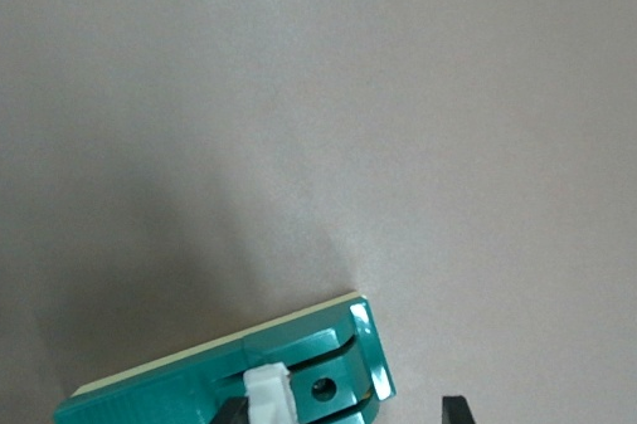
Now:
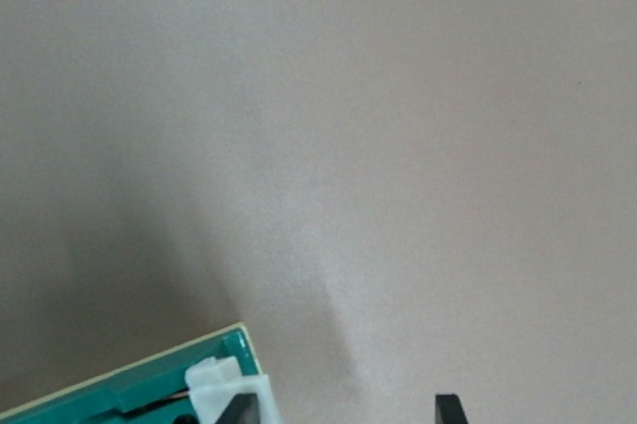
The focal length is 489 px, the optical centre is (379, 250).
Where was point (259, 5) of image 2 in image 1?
out of view
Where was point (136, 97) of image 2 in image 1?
[263, 62]
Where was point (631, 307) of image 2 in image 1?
out of view
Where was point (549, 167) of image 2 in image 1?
out of view
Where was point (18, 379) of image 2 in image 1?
[148, 337]
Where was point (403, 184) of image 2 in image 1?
[515, 160]
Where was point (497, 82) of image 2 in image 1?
[612, 59]
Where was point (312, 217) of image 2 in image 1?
[427, 189]
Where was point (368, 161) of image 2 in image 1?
[482, 136]
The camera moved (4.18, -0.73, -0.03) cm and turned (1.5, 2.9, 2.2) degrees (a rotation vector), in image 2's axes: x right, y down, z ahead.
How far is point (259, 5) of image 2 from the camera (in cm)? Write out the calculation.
Match in image 1: out of view, so can't triangulate
Depth by eye ≈ 22.8 cm
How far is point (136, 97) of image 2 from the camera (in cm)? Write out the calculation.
Match in image 1: (263, 62)
Lens distortion: small
Corrected for the turn = (263, 62) rotated by (-1.5, -2.9, -2.2) degrees = (231, 79)
Shift in x = 231 - 136 = 95 px
Pixels from centre = 231 - 379 = -148 px
Depth = (focal length × move right - pixels from centre × move ahead) / shift = (489 × 4.18 - (-148) × (-0.03)) / 95 = (2044.02 - 4.44) / 95 = 2039.58 / 95 = 21.5 cm
